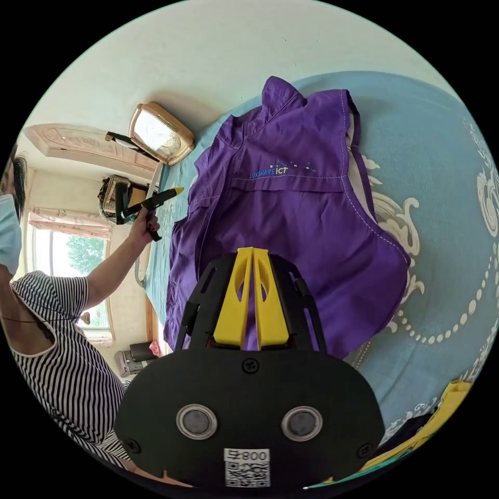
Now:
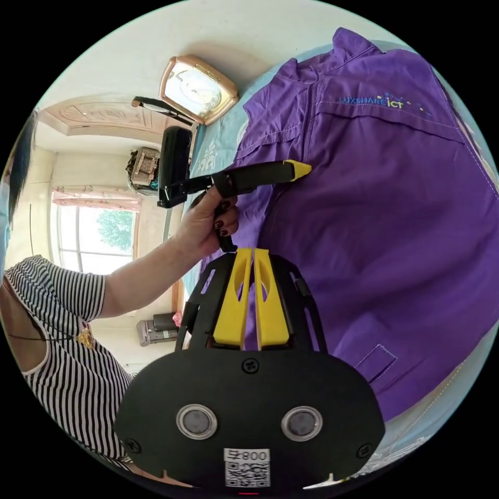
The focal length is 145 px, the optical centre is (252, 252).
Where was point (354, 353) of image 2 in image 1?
hidden
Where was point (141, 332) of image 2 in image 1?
[119, 363]
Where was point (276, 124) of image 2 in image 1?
[210, 189]
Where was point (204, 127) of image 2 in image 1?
[167, 166]
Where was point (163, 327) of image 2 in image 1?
[142, 357]
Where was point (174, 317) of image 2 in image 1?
[151, 346]
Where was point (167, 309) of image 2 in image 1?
[143, 338]
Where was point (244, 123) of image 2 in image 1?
[195, 176]
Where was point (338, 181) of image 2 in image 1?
[236, 246]
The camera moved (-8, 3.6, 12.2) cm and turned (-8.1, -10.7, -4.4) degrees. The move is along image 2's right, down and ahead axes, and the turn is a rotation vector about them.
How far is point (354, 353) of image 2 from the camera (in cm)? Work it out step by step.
Match in image 1: hidden, so can't triangulate
Estimated depth ≈ 11.5 cm
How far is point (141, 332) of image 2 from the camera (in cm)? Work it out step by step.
Match in image 1: (119, 363)
Lens distortion: too large to triangulate
Estimated depth ≈ 255.0 cm
